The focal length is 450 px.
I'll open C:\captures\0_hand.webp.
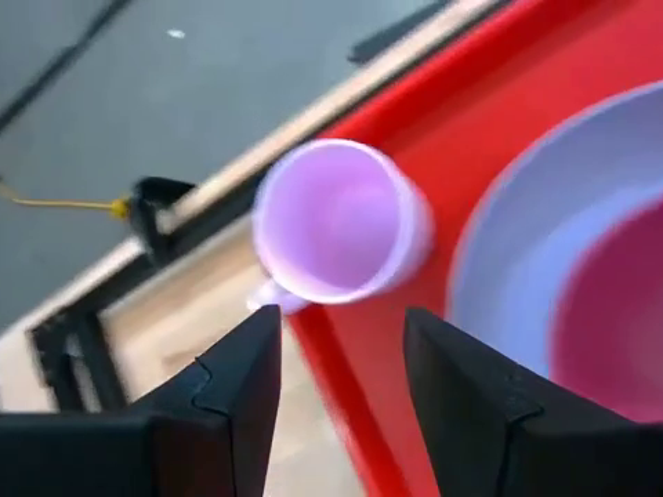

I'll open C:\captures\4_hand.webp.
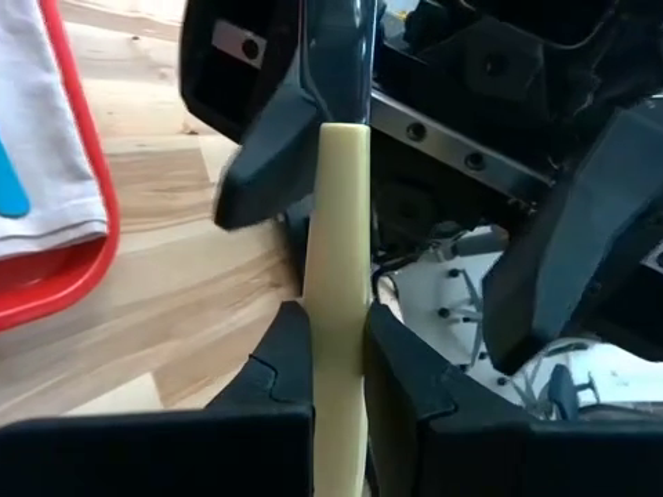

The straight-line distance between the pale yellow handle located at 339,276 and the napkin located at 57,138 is 0.27 m.
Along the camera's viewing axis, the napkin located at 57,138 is 0.28 m out.
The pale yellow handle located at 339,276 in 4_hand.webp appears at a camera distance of 0.10 m.
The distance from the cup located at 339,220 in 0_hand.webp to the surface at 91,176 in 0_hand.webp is 1.64 m.
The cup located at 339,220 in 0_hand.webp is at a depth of 0.31 m.
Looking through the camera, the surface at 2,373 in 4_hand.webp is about 0.24 m away.
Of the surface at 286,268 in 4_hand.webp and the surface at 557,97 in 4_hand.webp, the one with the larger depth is the surface at 286,268 in 4_hand.webp.
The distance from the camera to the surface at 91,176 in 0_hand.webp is 1.65 m.
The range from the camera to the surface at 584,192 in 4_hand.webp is 0.10 m.
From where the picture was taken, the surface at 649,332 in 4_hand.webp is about 0.14 m away.
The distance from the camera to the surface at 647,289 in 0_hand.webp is 0.22 m.
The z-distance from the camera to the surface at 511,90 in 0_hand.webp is 0.29 m.
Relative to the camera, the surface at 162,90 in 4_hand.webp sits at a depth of 0.38 m.
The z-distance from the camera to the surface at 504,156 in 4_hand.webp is 0.14 m.
